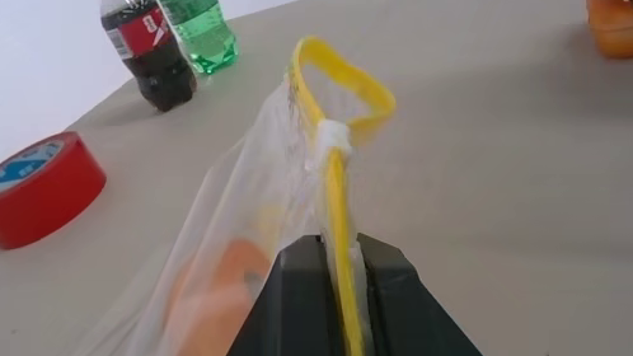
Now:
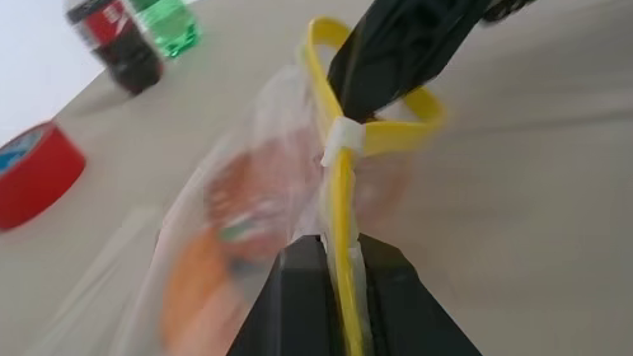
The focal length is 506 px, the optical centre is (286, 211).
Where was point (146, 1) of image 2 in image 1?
[187, 14]
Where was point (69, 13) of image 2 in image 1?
[104, 18]
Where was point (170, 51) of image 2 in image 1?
[206, 68]
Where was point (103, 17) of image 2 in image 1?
[142, 25]
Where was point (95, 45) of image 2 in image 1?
[129, 54]
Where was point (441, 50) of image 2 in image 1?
moved
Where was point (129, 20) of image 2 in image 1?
[167, 32]
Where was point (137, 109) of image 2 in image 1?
[165, 127]
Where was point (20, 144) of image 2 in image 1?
[36, 153]
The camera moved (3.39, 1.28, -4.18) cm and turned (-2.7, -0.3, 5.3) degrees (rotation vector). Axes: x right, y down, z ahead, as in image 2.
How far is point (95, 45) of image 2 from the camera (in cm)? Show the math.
In image 1: (129, 54)
Lens distortion: small
With the camera's turn undone = (129, 54) rotated by (2.7, 0.3, -5.3) degrees = (114, 43)
Parallax in x = 114 - 95 = 19 px
Pixels from centre = 114 - 286 = -172 px
Depth = (focal length × move right - pixels from centre × move ahead) / parallax = (506 × 3.39 - (-172) × (-4.18)) / 19 = (1715.34 - 718.96) / 19 = 996.38 / 19 = 52.4 cm
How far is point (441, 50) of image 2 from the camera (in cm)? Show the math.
In image 1: it moved, so can't triangulate
Depth ≈ 14.5 cm
